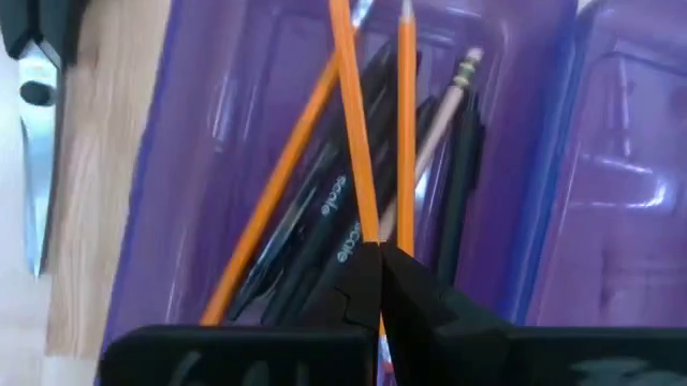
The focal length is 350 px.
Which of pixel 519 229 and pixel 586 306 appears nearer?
pixel 519 229

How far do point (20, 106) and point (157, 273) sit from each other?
0.09m

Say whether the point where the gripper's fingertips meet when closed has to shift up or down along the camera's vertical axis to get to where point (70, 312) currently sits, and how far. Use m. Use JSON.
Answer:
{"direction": "down", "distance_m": 0.035}

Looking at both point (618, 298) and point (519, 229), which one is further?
point (618, 298)

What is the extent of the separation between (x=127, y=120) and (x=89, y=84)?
0.078 feet

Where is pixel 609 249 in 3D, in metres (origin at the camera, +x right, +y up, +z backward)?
(0.123, -0.025, -0.160)

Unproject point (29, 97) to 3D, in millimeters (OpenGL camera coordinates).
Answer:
(-137, 43, -150)

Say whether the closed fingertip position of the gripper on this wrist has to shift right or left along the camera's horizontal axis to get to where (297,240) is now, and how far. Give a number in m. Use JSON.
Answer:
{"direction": "left", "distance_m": 0.030}

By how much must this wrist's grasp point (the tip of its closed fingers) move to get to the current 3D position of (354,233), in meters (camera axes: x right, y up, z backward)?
(-0.006, 0.003, -0.035)

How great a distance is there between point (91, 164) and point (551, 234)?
0.21 metres

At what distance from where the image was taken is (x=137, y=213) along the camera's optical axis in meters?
0.16

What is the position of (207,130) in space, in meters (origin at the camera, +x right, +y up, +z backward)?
(-0.061, 0.029, -0.155)

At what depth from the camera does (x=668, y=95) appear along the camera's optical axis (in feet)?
0.52

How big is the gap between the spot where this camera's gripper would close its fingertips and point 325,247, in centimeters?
4.2

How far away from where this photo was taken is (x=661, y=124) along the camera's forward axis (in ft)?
0.52

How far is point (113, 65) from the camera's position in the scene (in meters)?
0.16

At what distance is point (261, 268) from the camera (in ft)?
0.49

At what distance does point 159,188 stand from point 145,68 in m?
0.06

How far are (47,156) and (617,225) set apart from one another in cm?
26.0

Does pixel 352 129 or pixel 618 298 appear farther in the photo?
pixel 618 298

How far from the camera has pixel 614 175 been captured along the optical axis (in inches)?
6.28

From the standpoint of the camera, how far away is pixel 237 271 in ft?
0.49

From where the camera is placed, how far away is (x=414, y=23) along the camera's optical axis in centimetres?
14.3

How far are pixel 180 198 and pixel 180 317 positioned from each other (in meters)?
0.05

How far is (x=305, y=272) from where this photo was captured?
0.15m
